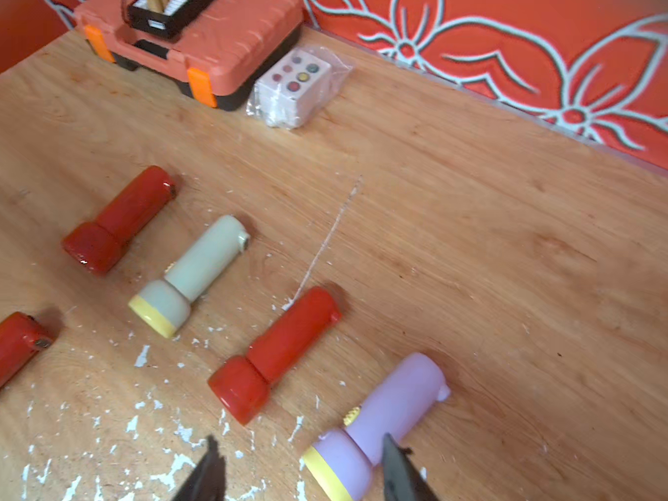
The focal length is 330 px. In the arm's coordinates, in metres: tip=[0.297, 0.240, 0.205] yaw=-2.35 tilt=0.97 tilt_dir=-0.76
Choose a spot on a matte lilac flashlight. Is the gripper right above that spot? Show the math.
Matte lilac flashlight: at (343, 456)
Where the gripper would land: (309, 473)
Gap right in the picture ≈ 0.023 m
Gap up in the picture ≈ 0.009 m
Picture right, in the arm's axes = (cos(yaw), sin(yaw)) = (cos(-2.35), sin(-2.35)) = (-0.703, -0.711)
Picture up, in the arm's axes = (-sin(yaw), cos(yaw)) = (0.711, -0.703)
Move = gap right × picture right + gap up × picture up = 0.023 × (-0.703, -0.711) + 0.009 × (0.711, -0.703) = (-0.010, -0.023) m
Goal = tip + move = (0.297, 0.240) + (-0.010, -0.023) = (0.287, 0.217) m
Length of the move = √((-0.010)² + (-0.023)²) = 0.025 m
Lined up (within 0.02 m)? 0.025 ≥ 0.02, so no
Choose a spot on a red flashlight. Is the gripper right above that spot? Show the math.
Red flashlight: at (247, 376)
Where the gripper would land: (309, 473)
Gap right in the picture ≈ -0.047 m
Gap up in the picture ≈ 0.060 m
Picture right, in the arm's axes = (cos(yaw), sin(yaw)) = (cos(-2.35), sin(-2.35)) = (-0.703, -0.711)
Picture up, in the arm's axes = (-sin(yaw), cos(yaw)) = (0.711, -0.703)
Move = gap right × picture right + gap up × picture up = -0.047 × (-0.703, -0.711) + 0.060 × (0.711, -0.703) = (0.076, -0.009) m
Goal = tip + move = (0.297, 0.240) + (0.076, -0.009) = (0.373, 0.231) m
Length of the move = √(0.076² + (-0.009)²) = 0.077 m
Lined up (within 0.02 m)? 0.077 ≥ 0.02, so no
